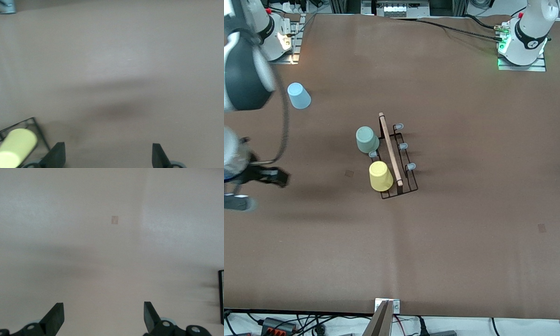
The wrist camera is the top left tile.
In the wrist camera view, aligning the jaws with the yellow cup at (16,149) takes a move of 237 mm to the left and 99 mm down.
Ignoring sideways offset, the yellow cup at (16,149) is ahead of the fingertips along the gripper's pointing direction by 181 mm.
